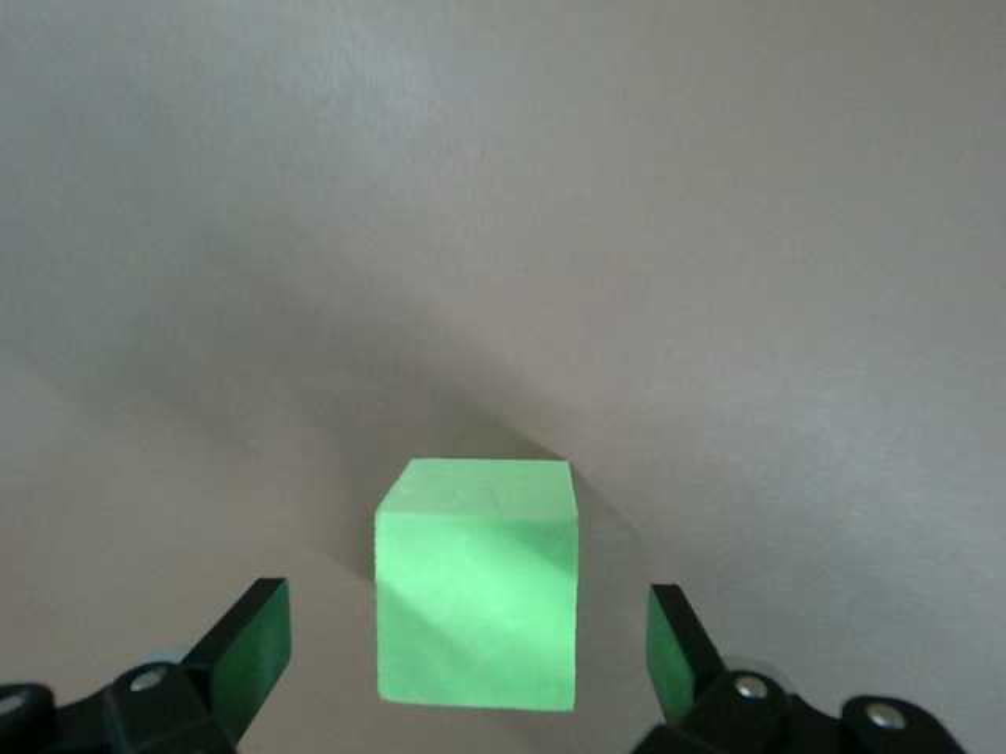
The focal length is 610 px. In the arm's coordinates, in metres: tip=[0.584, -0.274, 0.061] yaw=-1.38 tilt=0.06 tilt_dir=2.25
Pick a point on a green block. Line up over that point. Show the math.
Green block: pixel (477, 585)
Where the gripper would land: (472, 602)
Gap right in the picture ≈ 0.001 m
Gap up in the picture ≈ 0.006 m
Picture right, in the arm's axes = (cos(yaw), sin(yaw)) = (cos(-1.38), sin(-1.38)) = (0.190, -0.982)
Picture up, in the arm's axes = (-sin(yaw), cos(yaw)) = (0.982, 0.190)
Move = gap right × picture right + gap up × picture up = 0.001 × (0.190, -0.982) + 0.006 × (0.982, 0.190) = (0.006, 0.000) m
Target = tip + move = (0.584, -0.274) + (0.006, 0.000) = (0.590, -0.274) m
Length of the move = √(0.006² + 0.000²) = 0.006 m
Lined up before the move (within 0.02 m)? 0.006 < 0.02, so yes
